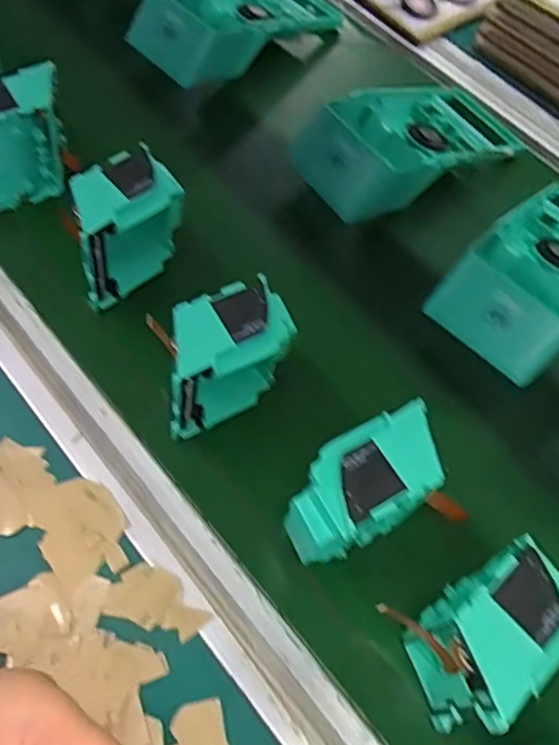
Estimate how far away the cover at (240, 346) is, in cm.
36.5
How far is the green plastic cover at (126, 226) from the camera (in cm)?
40.6
